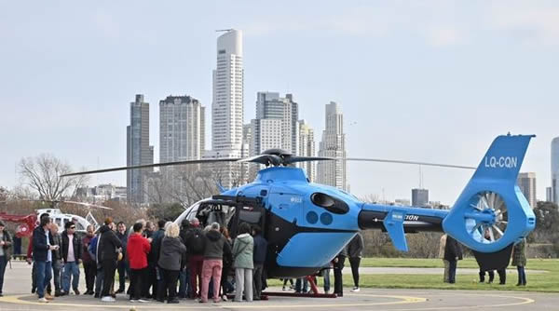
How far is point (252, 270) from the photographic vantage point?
22.9 metres

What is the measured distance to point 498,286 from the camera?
1140 inches

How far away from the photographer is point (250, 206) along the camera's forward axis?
78.0ft

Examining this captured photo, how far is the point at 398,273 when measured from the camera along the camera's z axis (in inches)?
1430

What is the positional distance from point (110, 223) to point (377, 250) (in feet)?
147

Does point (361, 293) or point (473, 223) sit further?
point (361, 293)

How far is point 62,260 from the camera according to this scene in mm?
24078

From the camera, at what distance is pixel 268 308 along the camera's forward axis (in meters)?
20.3

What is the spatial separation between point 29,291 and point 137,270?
14.7ft

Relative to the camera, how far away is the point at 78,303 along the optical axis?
2148 centimetres

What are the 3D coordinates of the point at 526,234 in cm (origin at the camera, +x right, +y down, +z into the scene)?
(472, 150, 2002)

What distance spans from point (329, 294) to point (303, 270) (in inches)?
61.9

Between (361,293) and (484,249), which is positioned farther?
(361,293)

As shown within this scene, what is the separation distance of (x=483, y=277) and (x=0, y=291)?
14.2 metres

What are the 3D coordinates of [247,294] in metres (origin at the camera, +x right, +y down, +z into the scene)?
(-0.69, 3.01, 22.66)

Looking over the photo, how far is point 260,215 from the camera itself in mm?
23562

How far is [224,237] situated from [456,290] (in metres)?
7.85

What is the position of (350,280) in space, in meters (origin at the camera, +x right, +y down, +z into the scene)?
(2.21, 3.88, 32.47)

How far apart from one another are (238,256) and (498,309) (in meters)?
5.62

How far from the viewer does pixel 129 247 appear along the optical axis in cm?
2231
